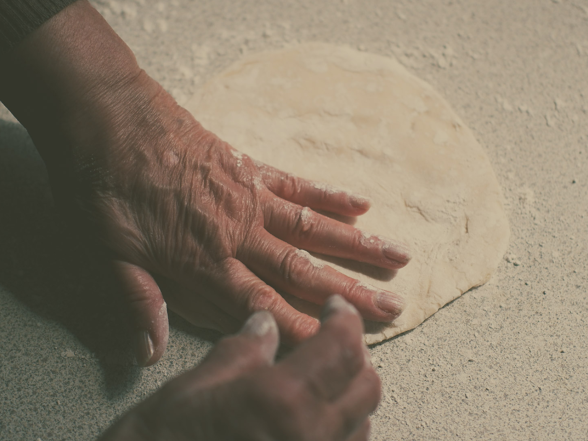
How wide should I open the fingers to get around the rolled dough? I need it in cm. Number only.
16.0
